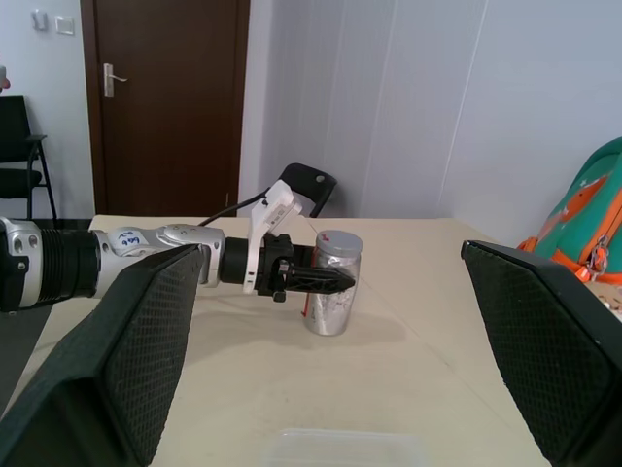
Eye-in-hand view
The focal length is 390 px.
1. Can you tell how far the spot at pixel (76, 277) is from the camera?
29.3 cm or so.
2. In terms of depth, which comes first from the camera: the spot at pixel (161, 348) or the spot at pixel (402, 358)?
The spot at pixel (161, 348) sits closer.
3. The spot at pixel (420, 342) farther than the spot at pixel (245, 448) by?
The gap is 15.5 cm.
